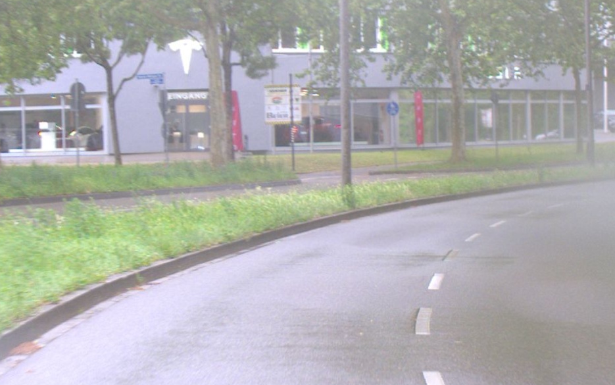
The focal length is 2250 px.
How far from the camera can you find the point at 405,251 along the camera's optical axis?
33.4 meters

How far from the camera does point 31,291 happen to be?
1758cm

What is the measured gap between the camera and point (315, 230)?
126ft

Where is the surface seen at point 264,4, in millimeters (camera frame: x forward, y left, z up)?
(70715, 1341, 5847)

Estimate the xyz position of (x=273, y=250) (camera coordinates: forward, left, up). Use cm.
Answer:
(3318, 49, -84)

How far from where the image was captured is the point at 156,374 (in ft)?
49.8

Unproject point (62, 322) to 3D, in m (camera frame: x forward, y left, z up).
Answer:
(17.90, 1.95, -1.03)

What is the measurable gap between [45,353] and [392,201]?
1278 inches

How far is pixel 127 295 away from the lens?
2194 cm

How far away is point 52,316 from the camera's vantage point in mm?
18099

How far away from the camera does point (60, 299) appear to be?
18940 mm

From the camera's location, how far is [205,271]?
27.4 meters

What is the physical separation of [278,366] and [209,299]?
258 inches

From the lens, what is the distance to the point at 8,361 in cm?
1531
